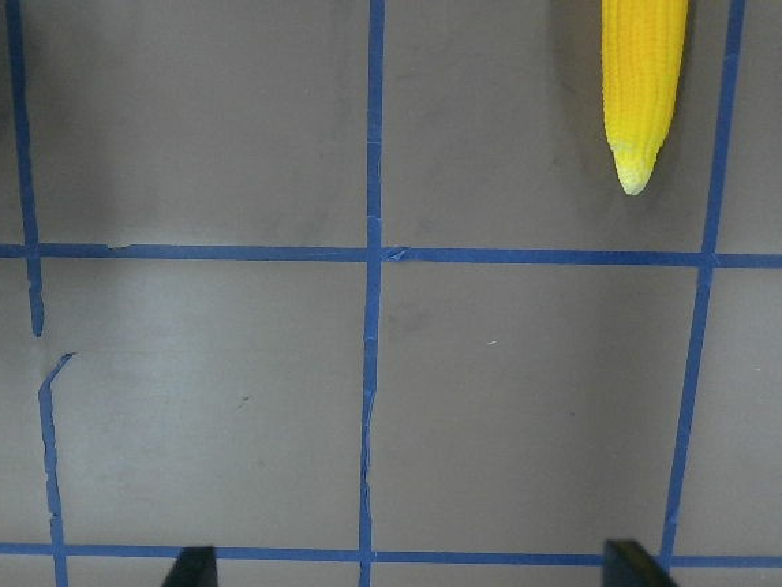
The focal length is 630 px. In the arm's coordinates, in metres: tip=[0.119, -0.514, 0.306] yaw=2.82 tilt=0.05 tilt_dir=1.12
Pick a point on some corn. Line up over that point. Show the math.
Corn: pixel (643, 30)
Going straight down, the gripper lands at: (381, 345)
Gap right in the picture ≈ 0.159 m
Gap up in the picture ≈ 0.197 m
Picture right, in the arm's axes = (cos(yaw), sin(yaw)) = (cos(2.82), sin(2.82)) = (-0.949, 0.316)
Picture up, in the arm's axes = (-sin(yaw), cos(yaw)) = (-0.316, -0.949)
Move = gap right × picture right + gap up × picture up = 0.159 × (-0.949, 0.316) + 0.197 × (-0.316, -0.949) = (-0.213, -0.137) m
Goal = tip + move = (0.119, -0.514) + (-0.213, -0.137) = (-0.094, -0.651) m
Distance to move = √((-0.213)² + (-0.137)²) = 0.253 m
Already lined up (within 0.02 m)? 0.253 ≥ 0.02, so no
